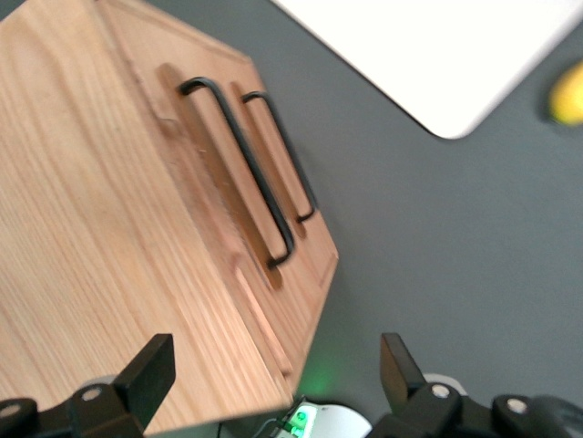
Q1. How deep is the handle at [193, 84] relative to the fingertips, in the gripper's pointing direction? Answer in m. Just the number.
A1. 0.134

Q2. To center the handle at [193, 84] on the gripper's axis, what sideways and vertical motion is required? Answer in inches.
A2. left 2.7, up 5.6

